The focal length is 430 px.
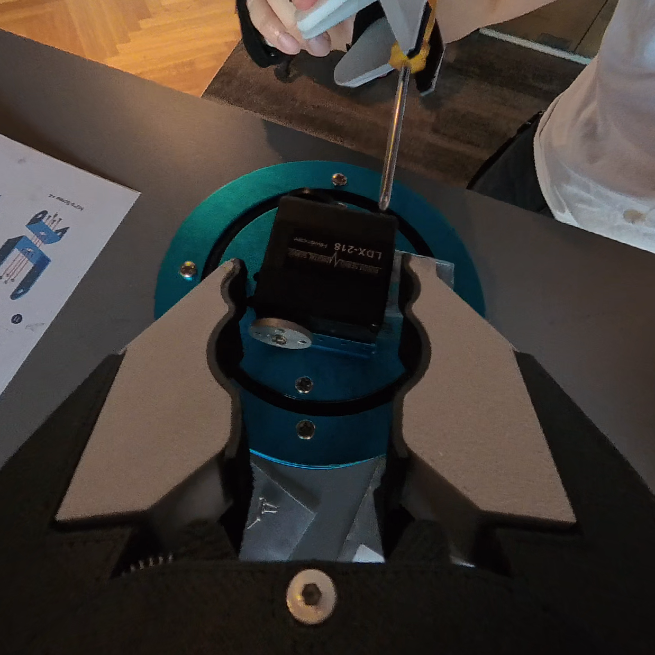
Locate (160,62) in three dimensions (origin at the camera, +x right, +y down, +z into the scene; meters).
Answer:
(-0.744, -1.183, 1.813)

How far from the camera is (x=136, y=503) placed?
0.216ft

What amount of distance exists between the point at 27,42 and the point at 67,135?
0.306 ft

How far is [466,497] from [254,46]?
11.34 inches

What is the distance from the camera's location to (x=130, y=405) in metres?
0.08

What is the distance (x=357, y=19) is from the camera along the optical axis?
0.762 feet

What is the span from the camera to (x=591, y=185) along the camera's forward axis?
47.7 cm

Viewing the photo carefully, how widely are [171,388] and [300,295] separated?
5.4 centimetres

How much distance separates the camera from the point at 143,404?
8.2 centimetres

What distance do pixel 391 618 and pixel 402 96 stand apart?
0.590 ft

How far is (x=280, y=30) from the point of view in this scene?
0.784ft

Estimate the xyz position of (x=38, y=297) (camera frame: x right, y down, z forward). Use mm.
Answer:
(-152, -17, 223)

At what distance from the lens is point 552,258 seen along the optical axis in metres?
0.26

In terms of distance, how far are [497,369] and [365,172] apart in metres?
0.12

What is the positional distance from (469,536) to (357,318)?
0.07 metres

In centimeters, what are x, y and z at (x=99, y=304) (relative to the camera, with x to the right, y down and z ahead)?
(-12.1, -1.3, 22.5)

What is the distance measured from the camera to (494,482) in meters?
0.07

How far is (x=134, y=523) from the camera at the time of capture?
2.52 inches
